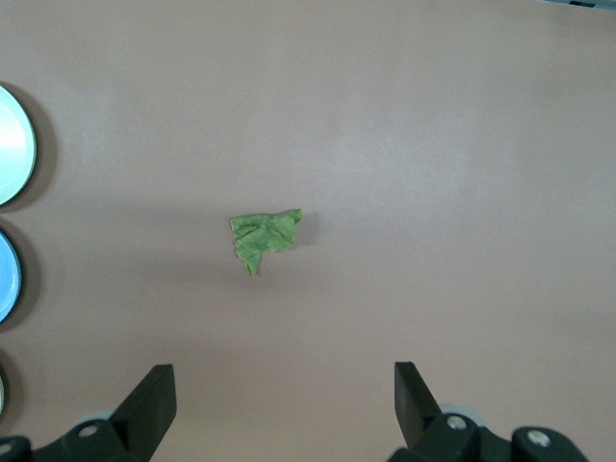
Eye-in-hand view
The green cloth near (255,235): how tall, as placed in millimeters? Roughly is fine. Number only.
36
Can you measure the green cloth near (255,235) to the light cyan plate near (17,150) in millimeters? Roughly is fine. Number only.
373
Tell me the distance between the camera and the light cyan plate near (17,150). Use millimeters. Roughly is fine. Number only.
546
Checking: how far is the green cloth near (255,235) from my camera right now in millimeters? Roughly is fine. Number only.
556
